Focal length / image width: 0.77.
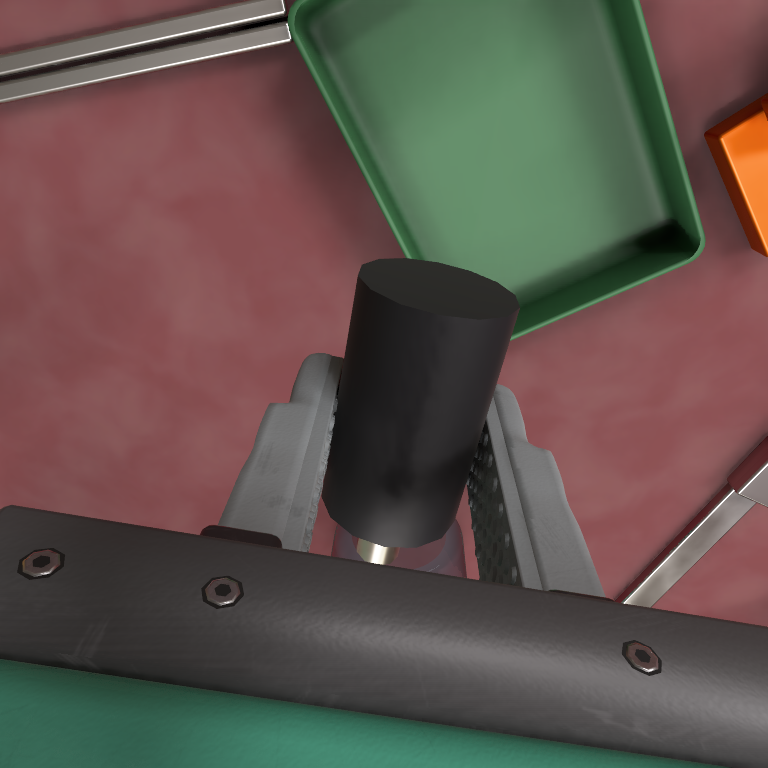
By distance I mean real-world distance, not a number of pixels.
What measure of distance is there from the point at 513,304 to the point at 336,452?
0.175 ft

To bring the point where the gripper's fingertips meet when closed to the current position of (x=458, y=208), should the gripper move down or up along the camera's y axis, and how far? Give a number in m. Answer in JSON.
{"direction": "up", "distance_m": 0.096}

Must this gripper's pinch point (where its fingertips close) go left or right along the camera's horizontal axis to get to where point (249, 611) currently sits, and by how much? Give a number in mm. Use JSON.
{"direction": "left", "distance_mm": 21}

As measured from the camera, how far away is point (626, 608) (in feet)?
0.257

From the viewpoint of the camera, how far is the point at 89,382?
1.226ft

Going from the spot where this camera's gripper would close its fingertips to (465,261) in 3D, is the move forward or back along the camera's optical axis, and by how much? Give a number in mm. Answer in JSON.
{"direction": "forward", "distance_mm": 158}

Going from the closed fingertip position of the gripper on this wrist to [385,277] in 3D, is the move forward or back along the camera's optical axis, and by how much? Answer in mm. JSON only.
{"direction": "back", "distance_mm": 36}

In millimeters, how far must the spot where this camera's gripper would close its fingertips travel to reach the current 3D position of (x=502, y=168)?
184

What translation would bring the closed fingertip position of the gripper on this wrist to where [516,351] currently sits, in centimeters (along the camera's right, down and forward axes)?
(7.2, -2.4, 18.6)

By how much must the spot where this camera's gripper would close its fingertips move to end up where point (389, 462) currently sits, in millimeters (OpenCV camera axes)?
(-4, 13, -33)

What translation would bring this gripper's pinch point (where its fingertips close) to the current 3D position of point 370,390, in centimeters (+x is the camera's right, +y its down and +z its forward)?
(-0.9, -0.3, -3.7)

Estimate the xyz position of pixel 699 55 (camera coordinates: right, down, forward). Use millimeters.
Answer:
(145, -151, 275)

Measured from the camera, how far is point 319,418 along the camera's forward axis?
0.130m

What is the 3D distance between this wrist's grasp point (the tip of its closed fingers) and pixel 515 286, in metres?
0.186

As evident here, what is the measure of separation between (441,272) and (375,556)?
3.03 inches

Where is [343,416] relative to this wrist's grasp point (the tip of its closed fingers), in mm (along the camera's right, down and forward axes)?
(-15, 3, -28)

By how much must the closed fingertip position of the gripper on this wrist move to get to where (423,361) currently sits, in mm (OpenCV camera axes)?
(2, -9, -45)

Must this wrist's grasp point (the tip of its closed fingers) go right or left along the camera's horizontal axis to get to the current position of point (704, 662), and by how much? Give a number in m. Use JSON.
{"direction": "right", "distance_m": 0.033}

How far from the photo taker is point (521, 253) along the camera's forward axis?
320mm

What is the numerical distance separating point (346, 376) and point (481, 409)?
0.102 ft
